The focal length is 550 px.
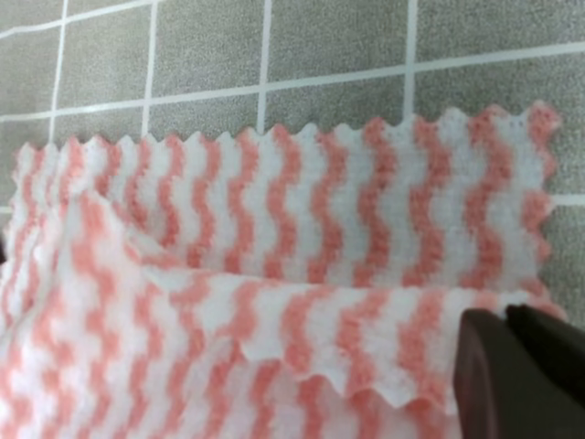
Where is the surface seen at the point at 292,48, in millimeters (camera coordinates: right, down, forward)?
(3, -61, 183)

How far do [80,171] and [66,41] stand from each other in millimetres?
61

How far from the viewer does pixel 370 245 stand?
16.0cm

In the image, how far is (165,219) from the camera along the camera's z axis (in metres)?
0.193

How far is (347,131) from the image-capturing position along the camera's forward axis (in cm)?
16.8

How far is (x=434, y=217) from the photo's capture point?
15.2 centimetres

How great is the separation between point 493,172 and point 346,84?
53 millimetres

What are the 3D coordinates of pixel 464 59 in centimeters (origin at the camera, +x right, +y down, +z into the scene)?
(5.1, -4.9, 15.7)

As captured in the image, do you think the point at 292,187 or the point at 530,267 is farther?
the point at 292,187

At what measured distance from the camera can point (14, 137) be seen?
0.788ft

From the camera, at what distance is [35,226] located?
0.219 metres

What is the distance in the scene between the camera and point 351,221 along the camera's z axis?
16.3 cm

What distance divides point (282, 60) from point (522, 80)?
74 mm

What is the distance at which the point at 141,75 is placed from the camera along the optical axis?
0.212m

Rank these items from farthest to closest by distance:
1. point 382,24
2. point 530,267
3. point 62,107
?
point 62,107 > point 382,24 > point 530,267

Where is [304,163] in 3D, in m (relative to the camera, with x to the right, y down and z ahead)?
(0.007, -0.023, 0.173)

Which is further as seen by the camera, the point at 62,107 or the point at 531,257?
the point at 62,107

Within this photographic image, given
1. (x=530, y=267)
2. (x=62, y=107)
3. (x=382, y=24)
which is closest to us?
(x=530, y=267)

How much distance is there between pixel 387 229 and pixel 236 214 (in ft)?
0.165

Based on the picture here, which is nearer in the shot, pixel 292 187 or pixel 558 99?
pixel 558 99

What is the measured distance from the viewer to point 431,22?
16.2 centimetres

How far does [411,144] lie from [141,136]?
0.102 m

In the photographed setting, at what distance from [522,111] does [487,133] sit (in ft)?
0.033
